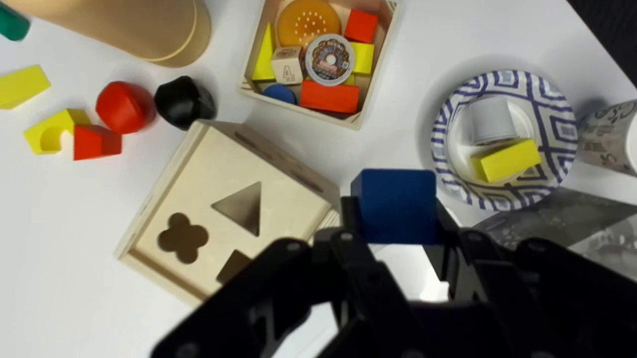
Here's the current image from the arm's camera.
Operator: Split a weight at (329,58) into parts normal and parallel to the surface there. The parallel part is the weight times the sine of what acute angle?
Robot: 21°
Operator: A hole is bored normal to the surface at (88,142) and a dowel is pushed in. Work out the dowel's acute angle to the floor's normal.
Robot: 7°
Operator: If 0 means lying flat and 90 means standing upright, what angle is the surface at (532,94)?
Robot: 43°
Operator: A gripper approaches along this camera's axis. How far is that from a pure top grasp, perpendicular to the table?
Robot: 8°
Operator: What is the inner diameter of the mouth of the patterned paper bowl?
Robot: 5.4 inches
